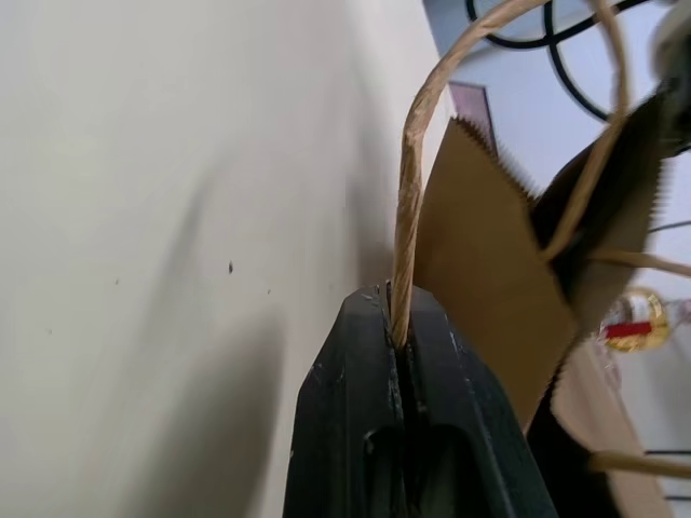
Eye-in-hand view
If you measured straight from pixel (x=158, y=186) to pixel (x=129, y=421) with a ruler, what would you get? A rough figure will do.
Around 5 cm.
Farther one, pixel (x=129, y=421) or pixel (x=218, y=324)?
Pixel (x=218, y=324).
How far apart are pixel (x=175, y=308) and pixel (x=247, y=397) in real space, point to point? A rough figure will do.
Around 3 cm.
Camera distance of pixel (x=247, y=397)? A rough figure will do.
Around 10 cm.
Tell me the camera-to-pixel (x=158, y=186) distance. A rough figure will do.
Around 10 cm.
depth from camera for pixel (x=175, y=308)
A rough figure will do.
Around 9 cm.
